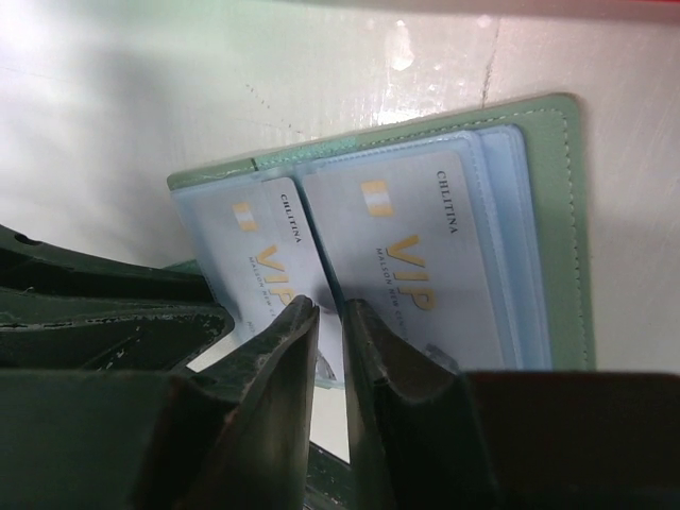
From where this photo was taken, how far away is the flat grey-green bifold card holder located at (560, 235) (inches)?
4.3
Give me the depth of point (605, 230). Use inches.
4.1
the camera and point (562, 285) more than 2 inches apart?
Yes.
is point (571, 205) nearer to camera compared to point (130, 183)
Yes.
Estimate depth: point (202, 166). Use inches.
6.8
